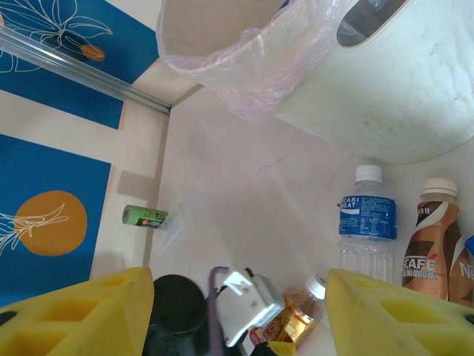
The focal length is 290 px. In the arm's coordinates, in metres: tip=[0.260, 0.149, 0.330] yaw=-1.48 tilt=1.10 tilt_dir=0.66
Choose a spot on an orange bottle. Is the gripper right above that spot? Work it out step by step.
Orange bottle: at (300, 315)
Going straight down, the gripper lands at: (451, 292)
Error right in the image ≈ -0.174 m
Error up in the image ≈ -0.026 m
Image right, in the arm's axes = (cos(yaw), sin(yaw)) = (cos(-1.48), sin(-1.48)) = (0.091, -0.996)
Image up, in the arm's axes = (-sin(yaw), cos(yaw)) = (0.996, 0.091)
Move = error right × image right + error up × image up = -0.174 × (0.091, -0.996) + (-0.026) × (0.996, 0.091) = (-0.042, 0.171) m
Goal = tip + move = (0.260, 0.149) + (-0.042, 0.171) = (0.218, 0.320) m
Distance to move = √((-0.042)² + 0.171²) = 0.176 m
Lined up (within 0.02 m)? 0.176 ≥ 0.02, so no
